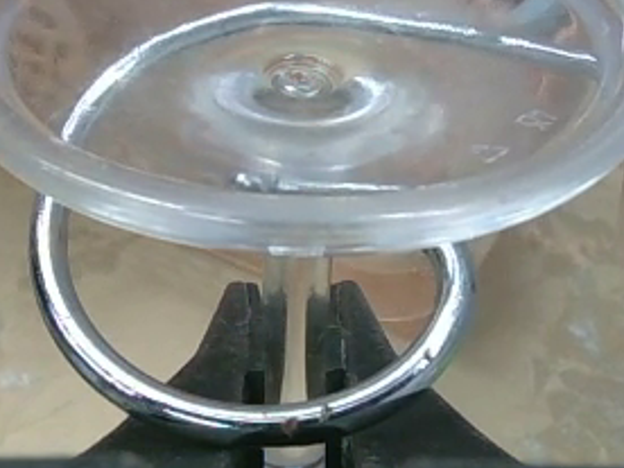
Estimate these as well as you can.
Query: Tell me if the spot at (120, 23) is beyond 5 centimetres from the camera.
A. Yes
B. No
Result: A
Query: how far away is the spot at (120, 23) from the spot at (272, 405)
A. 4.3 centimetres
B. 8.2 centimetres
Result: A
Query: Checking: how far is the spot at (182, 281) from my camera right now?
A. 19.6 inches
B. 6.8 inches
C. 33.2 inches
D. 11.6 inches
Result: A
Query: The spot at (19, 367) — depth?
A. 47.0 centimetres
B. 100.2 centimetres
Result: A
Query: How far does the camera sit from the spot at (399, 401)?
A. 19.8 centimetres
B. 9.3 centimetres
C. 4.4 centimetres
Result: B
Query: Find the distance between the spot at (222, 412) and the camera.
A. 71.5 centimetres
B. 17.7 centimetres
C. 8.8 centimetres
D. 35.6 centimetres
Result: C
